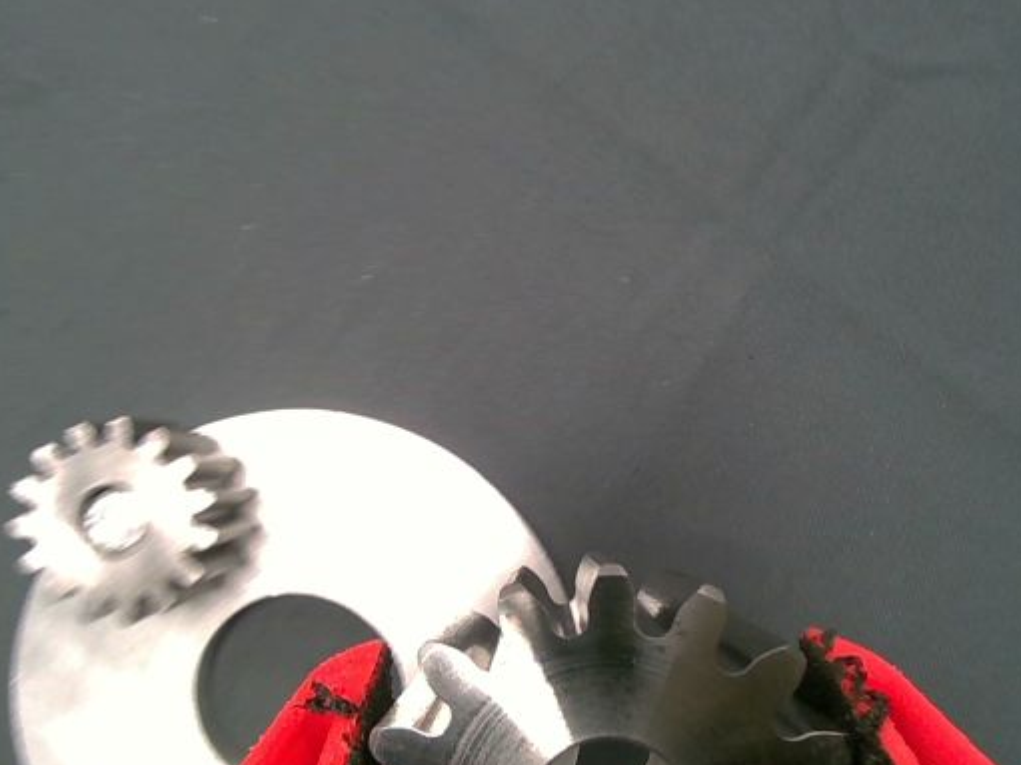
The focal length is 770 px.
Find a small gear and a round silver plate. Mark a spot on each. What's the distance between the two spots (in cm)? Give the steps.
Small gear: at (136, 516), depth: about 15.9 cm
Round silver plate: at (382, 526), depth: about 18.3 cm
Gap in the image plane: about 4.7 cm
Depth gap = 18.3 - 15.9 = 2.4 cm
Straight-line distance = sqrt(gap in the image plane^2 + depth gap^2) = sqrt(4.7^2 + 2.4^2) = 5.3 cm
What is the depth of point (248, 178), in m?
0.19
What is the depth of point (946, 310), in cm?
19.1
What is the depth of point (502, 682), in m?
0.08
